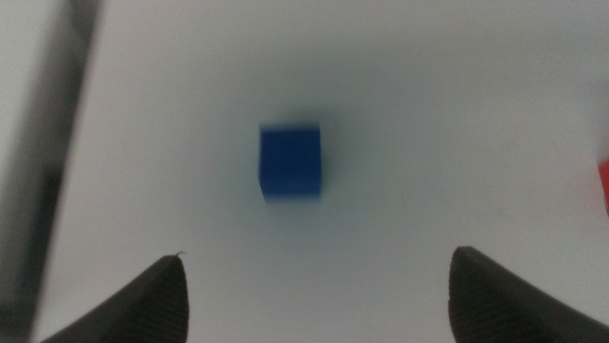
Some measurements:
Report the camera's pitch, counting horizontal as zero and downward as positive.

around 69 deg

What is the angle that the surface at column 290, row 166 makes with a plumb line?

around 88 deg

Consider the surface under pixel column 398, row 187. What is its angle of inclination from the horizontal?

around 0 deg

